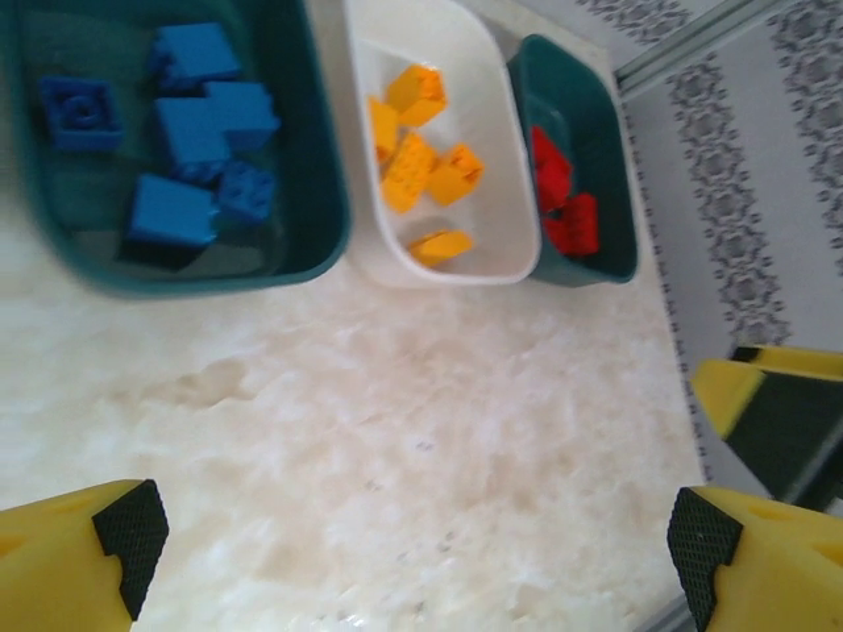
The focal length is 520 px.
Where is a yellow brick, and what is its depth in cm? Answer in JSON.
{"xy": [416, 98], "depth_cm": 41.7}
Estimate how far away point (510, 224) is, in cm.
43.1
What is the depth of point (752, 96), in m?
0.674
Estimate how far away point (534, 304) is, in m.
0.514
